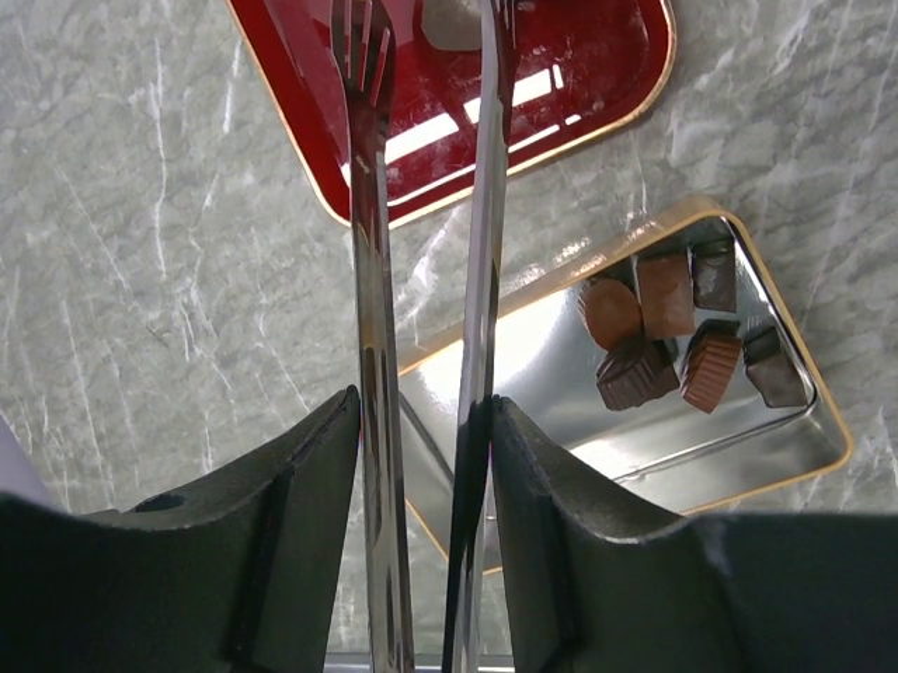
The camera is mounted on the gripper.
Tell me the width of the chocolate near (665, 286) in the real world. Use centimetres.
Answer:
2.2 centimetres
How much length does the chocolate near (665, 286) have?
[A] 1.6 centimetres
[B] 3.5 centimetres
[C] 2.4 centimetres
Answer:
B
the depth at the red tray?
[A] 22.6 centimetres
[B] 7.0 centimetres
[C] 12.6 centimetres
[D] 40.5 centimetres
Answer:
A
